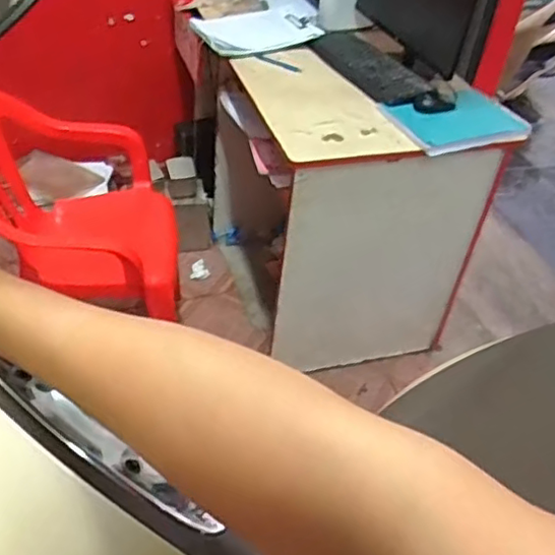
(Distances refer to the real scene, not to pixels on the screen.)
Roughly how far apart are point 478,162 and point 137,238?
86.0 cm

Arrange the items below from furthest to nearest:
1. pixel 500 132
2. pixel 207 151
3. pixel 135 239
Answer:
pixel 207 151, pixel 135 239, pixel 500 132

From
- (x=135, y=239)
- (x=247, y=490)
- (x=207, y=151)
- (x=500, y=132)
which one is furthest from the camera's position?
(x=207, y=151)

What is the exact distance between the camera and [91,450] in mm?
342

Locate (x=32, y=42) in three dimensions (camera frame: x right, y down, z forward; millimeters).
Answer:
(-840, -806, 2141)

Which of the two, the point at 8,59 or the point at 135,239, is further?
the point at 8,59

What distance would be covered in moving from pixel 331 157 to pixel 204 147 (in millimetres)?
809

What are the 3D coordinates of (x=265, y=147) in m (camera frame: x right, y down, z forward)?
(-0.030, -0.329, 1.621)

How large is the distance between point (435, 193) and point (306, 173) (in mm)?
342

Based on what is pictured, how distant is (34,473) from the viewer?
31.5cm

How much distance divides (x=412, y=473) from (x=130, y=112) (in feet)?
7.48

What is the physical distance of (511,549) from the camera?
0.20 meters

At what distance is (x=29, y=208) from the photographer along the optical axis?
161.9 centimetres

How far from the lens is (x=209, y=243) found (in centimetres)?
225.6

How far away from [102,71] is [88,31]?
0.14 m

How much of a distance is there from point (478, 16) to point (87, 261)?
161.4cm

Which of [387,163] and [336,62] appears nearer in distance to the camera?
[387,163]

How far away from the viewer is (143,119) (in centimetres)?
233.8

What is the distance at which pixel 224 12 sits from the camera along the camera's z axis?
201.7cm

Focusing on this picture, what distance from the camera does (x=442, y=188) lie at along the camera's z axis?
1560mm

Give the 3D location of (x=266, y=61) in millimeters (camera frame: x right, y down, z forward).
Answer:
(-29, -583, 1719)

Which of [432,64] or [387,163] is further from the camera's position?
[432,64]

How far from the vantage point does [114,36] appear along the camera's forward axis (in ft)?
7.13
